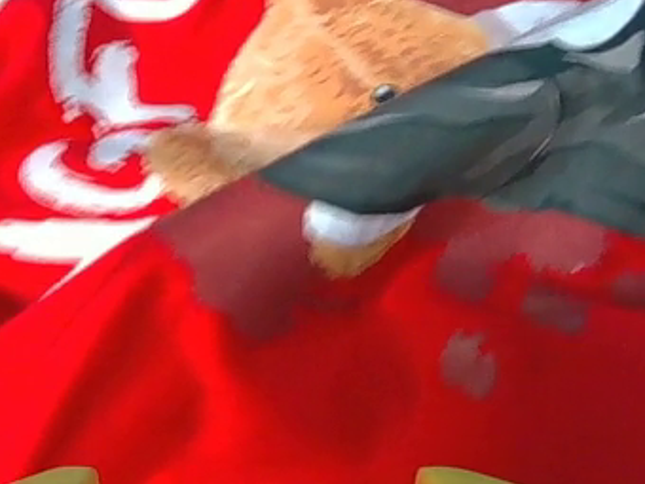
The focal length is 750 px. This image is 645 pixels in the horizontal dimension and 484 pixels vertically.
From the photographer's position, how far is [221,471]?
186 millimetres

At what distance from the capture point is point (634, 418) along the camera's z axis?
18.7cm

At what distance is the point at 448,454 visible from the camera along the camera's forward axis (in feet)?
0.610

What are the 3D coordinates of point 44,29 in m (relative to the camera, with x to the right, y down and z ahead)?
(-0.095, -0.073, 0.244)

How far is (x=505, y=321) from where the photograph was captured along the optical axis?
19.6 centimetres

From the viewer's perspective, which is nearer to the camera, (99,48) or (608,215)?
(608,215)

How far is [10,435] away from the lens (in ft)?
0.541

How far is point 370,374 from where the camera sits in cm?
19.2

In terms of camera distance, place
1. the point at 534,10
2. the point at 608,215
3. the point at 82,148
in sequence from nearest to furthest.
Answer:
the point at 608,215, the point at 82,148, the point at 534,10

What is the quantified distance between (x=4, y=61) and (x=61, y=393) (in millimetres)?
129

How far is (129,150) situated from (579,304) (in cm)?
14.0

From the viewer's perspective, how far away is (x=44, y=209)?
0.223 m

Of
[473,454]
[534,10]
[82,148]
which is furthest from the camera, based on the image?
[534,10]

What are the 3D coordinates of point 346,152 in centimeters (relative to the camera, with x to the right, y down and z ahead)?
(0.5, -2.1, 18.0)

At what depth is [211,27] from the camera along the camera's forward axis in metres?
0.268

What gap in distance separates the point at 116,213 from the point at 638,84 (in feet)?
0.492

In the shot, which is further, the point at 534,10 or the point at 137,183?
the point at 534,10

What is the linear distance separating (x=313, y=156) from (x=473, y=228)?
51 mm

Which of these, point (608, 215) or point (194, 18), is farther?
point (194, 18)

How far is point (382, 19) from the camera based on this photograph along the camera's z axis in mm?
267

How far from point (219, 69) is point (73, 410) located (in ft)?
0.462

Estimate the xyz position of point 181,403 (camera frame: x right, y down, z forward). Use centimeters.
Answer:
(-3.5, 3.9, 18.0)

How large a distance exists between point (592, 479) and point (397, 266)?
68 mm
